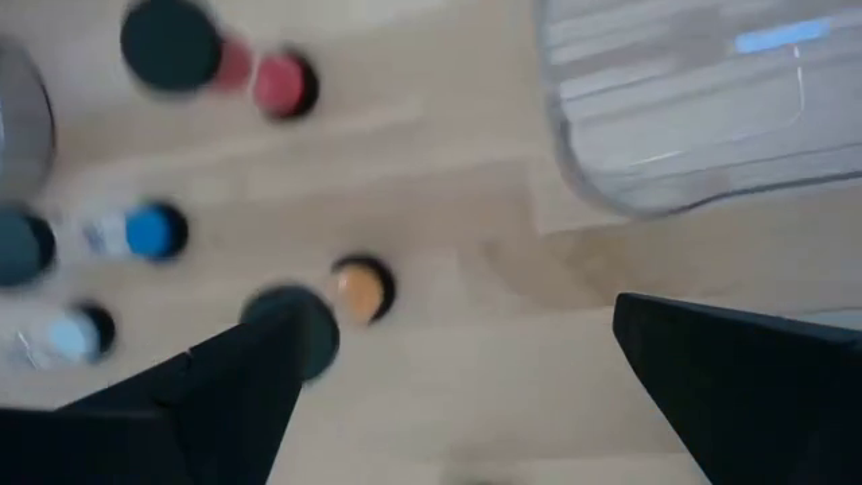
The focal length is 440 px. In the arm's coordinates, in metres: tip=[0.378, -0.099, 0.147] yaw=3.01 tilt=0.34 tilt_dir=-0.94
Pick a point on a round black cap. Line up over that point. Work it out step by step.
Round black cap: pixel (169, 38)
Spot straight below the gripper: (509, 242)
Error right in the picture ≈ -0.138 m
Error up in the picture ≈ 0.094 m
Picture right, in the arm's axes = (cos(yaw), sin(yaw)) = (cos(3.01), sin(3.01)) = (-0.991, 0.131)
Picture up, in the arm's axes = (-sin(yaw), cos(yaw)) = (-0.131, -0.991)
Move = error right × picture right + error up × picture up = -0.138 × (-0.991, 0.131) + 0.094 × (-0.131, -0.991) = (0.124, -0.111) m
New position = tip + move = (0.378, -0.099) + (0.124, -0.111) = (0.502, -0.210) m
Length of the move = √(0.124² + (-0.111)²) = 0.166 m
Lined up already (within 0.02 m)? 0.166 ≥ 0.02, so no
